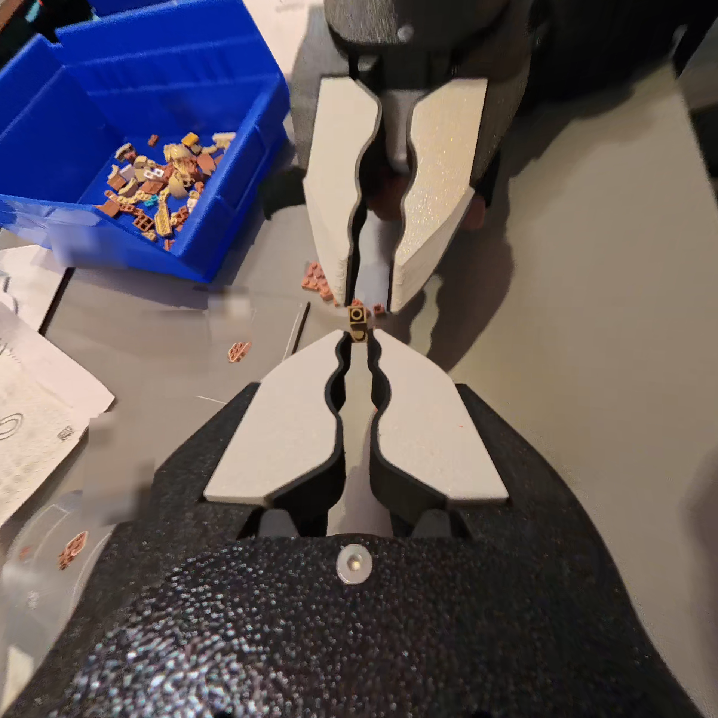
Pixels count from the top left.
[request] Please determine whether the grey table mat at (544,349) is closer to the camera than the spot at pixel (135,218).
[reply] yes
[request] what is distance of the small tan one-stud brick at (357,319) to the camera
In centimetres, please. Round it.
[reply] Somewhere near 13 centimetres.
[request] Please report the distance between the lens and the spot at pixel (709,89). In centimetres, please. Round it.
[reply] It's about 91 centimetres away.
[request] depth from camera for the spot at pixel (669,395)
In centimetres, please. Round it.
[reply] Around 16 centimetres.
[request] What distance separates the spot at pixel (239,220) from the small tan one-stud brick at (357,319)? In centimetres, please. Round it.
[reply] Around 22 centimetres.
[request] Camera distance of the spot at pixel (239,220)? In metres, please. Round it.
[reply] It's 0.29 metres away.
